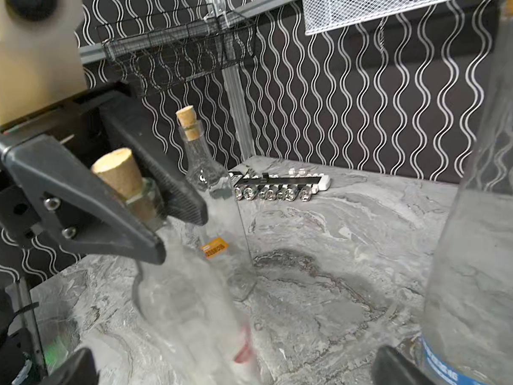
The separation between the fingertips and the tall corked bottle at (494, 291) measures 17.7 cm.
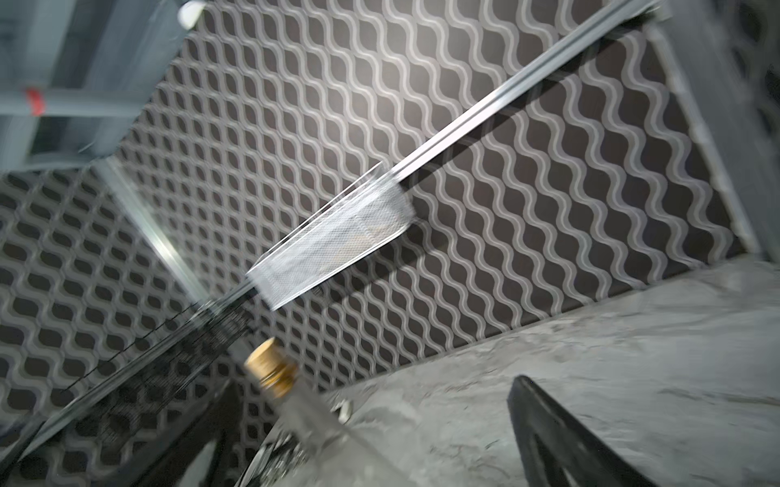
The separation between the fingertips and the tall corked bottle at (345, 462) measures 15.7 cm.
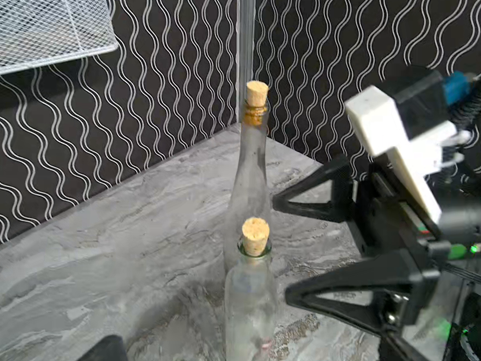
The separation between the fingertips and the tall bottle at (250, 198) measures 24.7 cm.
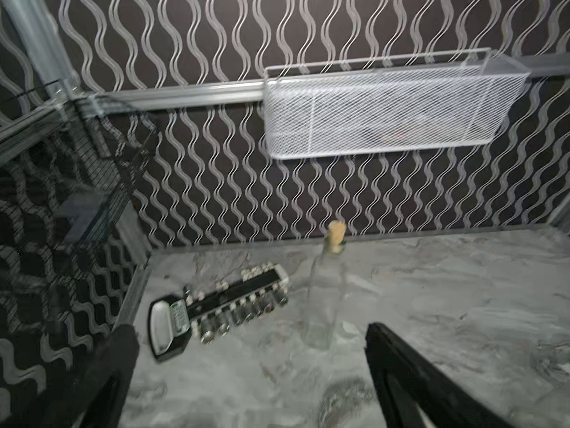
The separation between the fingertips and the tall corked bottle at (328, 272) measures 28.5 cm.
